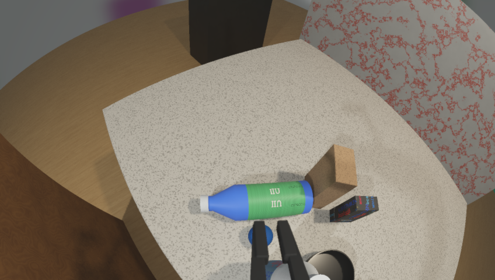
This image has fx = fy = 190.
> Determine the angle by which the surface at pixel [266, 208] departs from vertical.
about 51 degrees
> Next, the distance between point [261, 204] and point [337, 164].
about 13.4 centimetres
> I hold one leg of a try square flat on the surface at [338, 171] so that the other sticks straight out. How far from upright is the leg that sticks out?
about 1 degree
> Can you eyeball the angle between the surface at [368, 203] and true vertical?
about 90 degrees
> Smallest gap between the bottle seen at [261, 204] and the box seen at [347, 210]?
about 6.4 centimetres
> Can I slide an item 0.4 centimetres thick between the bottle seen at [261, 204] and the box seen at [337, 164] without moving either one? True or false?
true
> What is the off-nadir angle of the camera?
about 35 degrees
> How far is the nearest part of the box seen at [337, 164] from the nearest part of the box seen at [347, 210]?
about 2.2 centimetres
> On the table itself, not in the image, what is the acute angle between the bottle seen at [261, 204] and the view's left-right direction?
about 6 degrees
